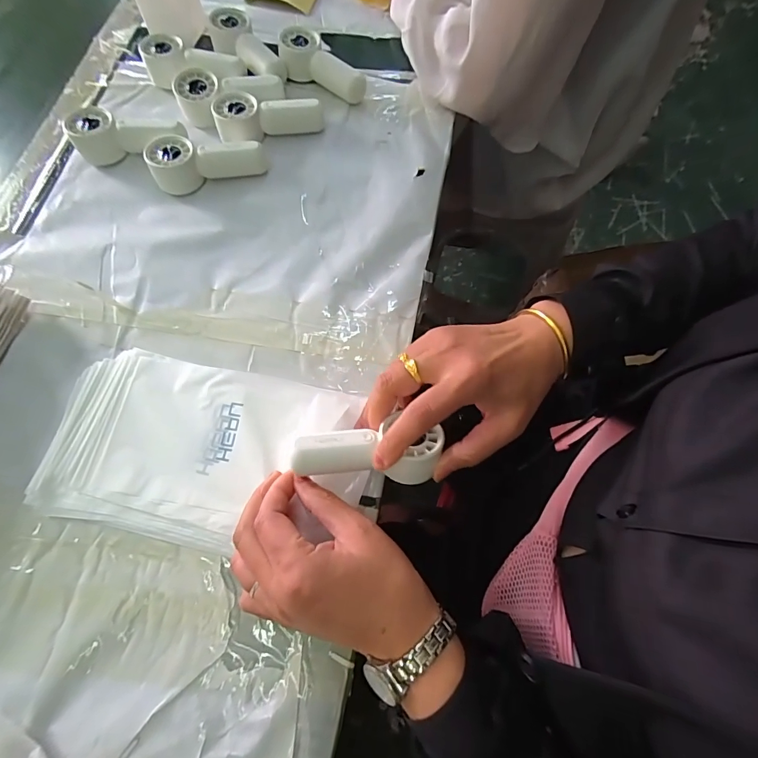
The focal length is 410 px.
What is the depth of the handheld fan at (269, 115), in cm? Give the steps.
Opposite edges: (213, 117), (323, 114)
True size ≈ 11.7 cm
Apparent size = √((323 - 213)² + (117 - 114)²) = 110 px
Depth = focal length · true size / apparent size = 410 · 11.7 / 110 = 43.6 cm
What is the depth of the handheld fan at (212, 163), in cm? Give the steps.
Opposite edges: (151, 174), (261, 144)
True size ≈ 11.5 cm
Apparent size = √((261 - 151)² + (174 - 144)²) = 114 px
Depth = focal length · true size / apparent size = 410 · 11.5 / 114 = 41.4 cm
